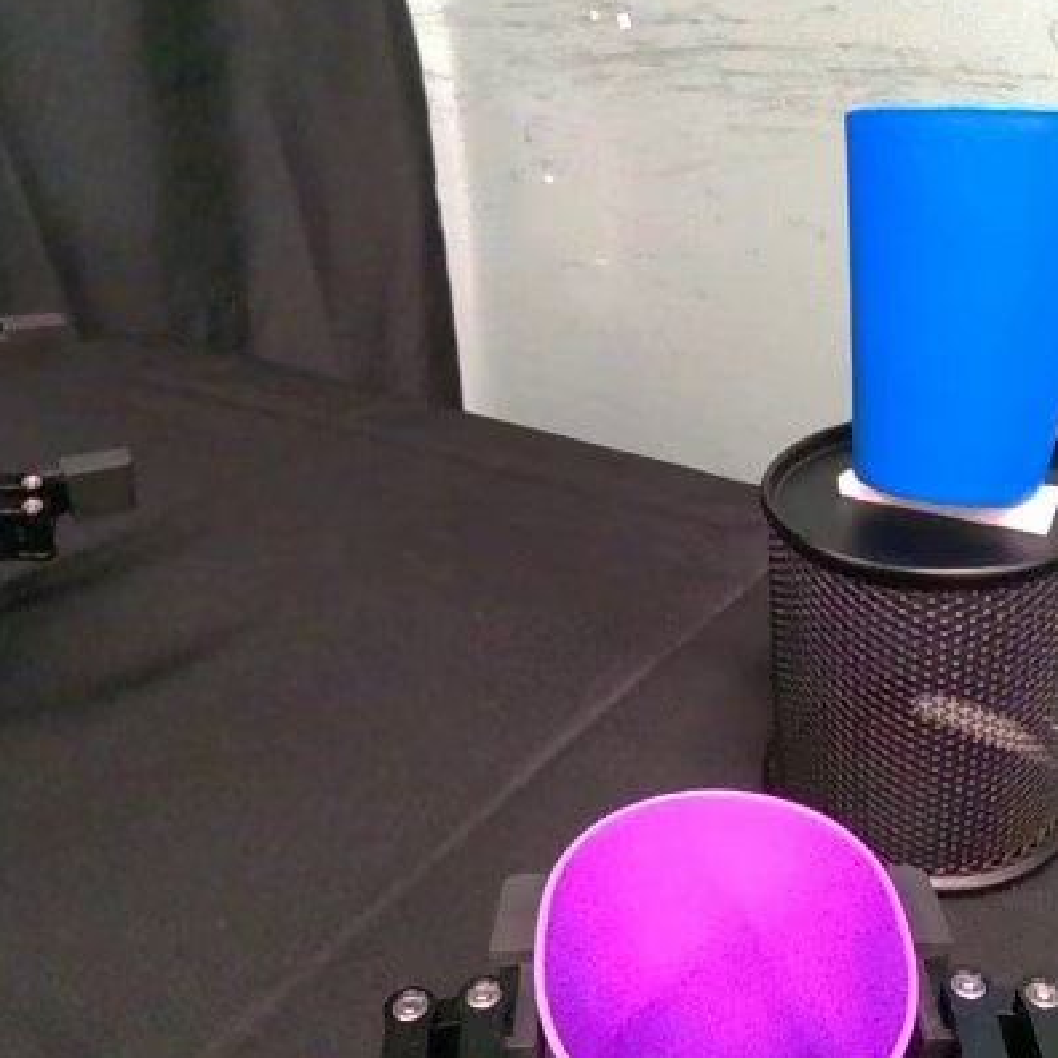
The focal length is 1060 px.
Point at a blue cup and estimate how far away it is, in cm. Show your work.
Position in the image: (987, 209)
Edge pixels: (997, 108), (997, 506)
Span in the image = 506 - 108 = 398 px
Actual span ~ 8.2 cm
Depth = focal length * actual span / span in the image = 1060 * 8.2 / 398 = 21.8 cm
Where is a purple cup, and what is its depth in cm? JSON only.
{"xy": [725, 936], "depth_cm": 16.5}
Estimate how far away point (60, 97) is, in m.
0.70
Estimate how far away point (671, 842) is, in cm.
16.1
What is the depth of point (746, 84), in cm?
71.2
